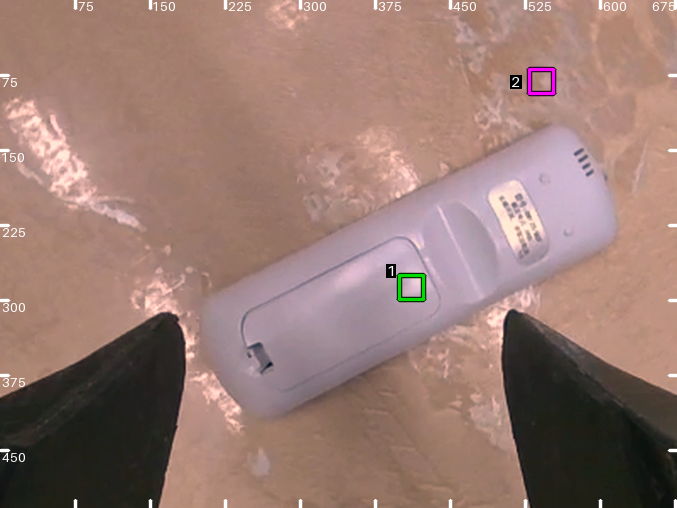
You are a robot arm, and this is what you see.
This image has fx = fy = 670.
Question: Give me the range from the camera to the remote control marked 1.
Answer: roughly 21.0 centimetres

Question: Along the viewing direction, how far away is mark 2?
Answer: roughly 22.8 centimetres

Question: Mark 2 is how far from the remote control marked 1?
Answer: roughly 8.7 centimetres

